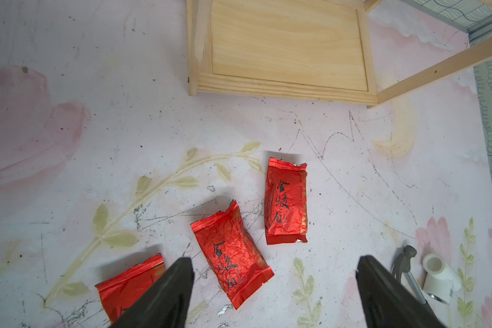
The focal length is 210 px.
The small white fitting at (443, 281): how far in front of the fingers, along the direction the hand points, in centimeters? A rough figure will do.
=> Around 16 cm.
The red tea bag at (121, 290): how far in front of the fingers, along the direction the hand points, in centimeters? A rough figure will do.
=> Around 6 cm.
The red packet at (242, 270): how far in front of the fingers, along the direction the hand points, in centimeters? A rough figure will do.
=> Around 9 cm.
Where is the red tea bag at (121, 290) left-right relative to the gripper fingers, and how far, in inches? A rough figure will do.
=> Left by 6 in.
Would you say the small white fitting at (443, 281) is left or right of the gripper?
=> Right.
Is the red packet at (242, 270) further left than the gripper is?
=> Yes.
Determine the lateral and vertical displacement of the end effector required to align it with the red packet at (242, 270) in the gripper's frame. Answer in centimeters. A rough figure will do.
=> Left by 4 cm and down by 12 cm.
